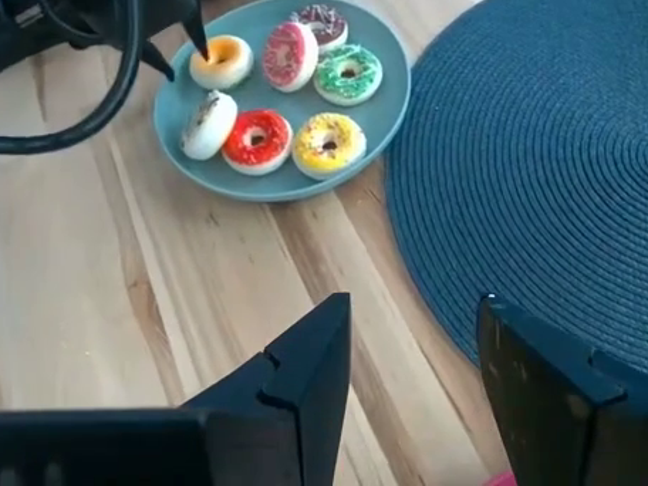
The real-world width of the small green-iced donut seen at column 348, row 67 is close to 47 millimetres.
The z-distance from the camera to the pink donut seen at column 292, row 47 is 326 millimetres.
